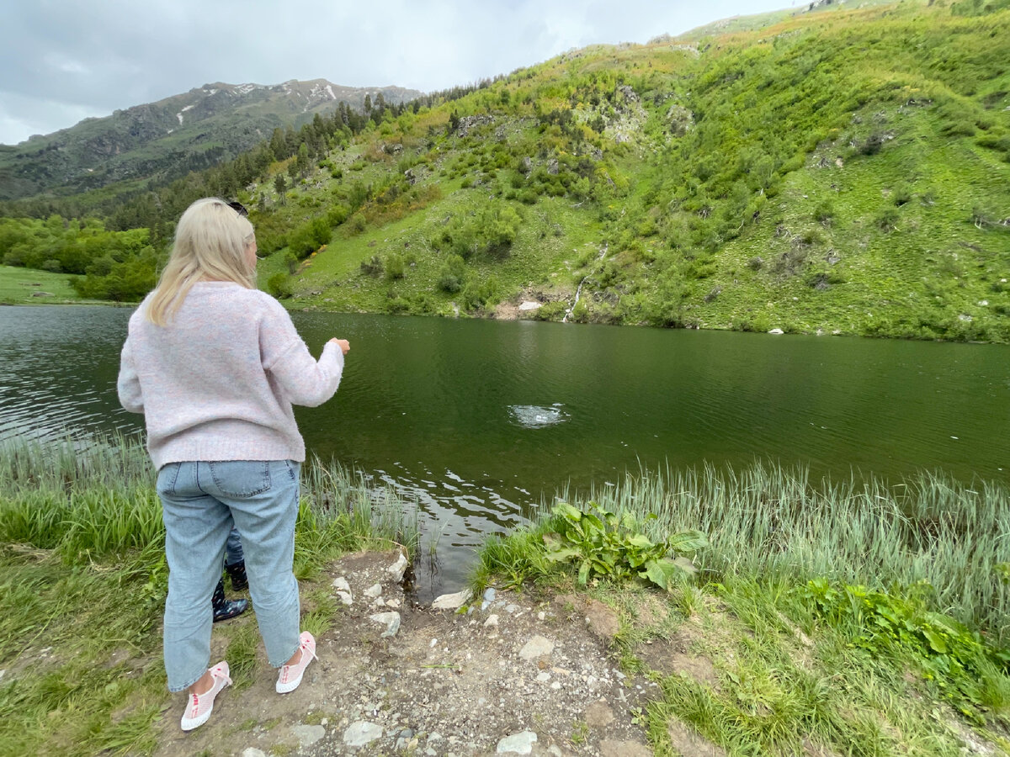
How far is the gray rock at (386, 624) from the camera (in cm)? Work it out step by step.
Edge pixels: (369, 619), (400, 619)
Actual span ≈ 28.0 cm
Span in the image = 400 − 369 = 31 px
Focal length ≈ 410 px
Distance = focal length × actual span / span in the image = 410 × 28.0 / 31 = 370.3 cm
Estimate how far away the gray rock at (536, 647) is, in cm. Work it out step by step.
Edge pixels: (518, 655), (553, 643)
Actual span ≈ 29.2 cm
Span in the image = √((553 − 518)² + (655 − 643)²) = 37 px
Distance = focal length × actual span / span in the image = 410 × 29.2 / 37 = 323.6 cm
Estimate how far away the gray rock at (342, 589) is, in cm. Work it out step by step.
Edge pixels: (337, 577), (349, 605)
Actual span ≈ 30.2 cm
Span in the image = √((349 − 337)² + (605 − 577)²) = 30 px
Distance = focal length × actual span / span in the image = 410 × 30.2 / 30 = 412.7 cm
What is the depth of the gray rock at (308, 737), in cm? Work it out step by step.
Edge pixels: (291, 732), (325, 732)
Actual span ≈ 19.8 cm
Span in the image = 325 − 291 = 34 px
Distance = focal length × actual span / span in the image = 410 × 19.8 / 34 = 238.8 cm
